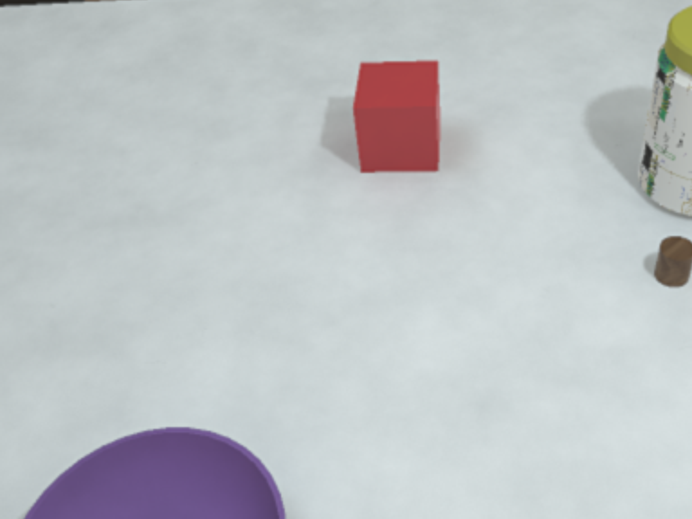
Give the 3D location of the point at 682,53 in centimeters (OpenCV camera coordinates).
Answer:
(18.3, -11.3, 45.9)

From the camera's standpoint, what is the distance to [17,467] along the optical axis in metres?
0.451

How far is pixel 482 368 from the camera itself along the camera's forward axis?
46.0 centimetres

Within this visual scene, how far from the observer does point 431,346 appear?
0.475m

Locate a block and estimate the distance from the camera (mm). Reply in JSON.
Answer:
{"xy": [397, 116], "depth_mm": 552}

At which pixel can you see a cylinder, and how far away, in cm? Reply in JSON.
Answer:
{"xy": [674, 262], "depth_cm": 47.1}

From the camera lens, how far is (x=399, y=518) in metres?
0.405

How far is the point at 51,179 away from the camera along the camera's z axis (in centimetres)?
62.1

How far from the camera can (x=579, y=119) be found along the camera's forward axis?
0.605 metres

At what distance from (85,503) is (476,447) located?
19.0 centimetres

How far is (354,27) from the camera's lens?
72.7 centimetres

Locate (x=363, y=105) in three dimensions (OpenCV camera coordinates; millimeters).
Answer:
(11, -99, 553)

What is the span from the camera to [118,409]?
0.469 m
